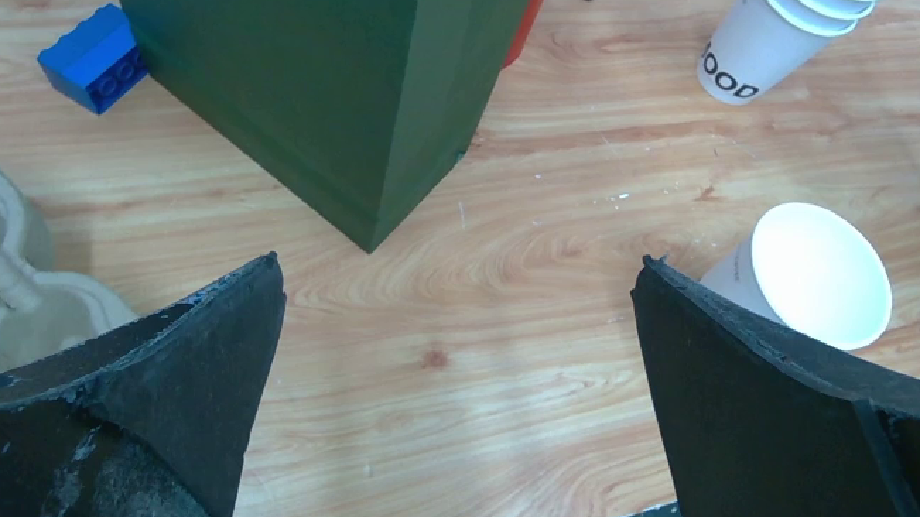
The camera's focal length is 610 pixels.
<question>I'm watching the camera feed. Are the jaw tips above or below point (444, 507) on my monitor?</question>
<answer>above</answer>
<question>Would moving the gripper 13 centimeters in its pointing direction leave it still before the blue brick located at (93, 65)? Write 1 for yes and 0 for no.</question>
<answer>1</answer>
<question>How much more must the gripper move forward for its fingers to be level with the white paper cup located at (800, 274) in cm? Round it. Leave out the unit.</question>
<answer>10</answer>
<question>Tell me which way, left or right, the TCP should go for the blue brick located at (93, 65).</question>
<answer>left</answer>
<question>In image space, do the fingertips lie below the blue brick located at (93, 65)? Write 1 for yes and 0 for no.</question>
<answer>1</answer>
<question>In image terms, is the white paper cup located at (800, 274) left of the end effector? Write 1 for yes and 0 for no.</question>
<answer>0</answer>
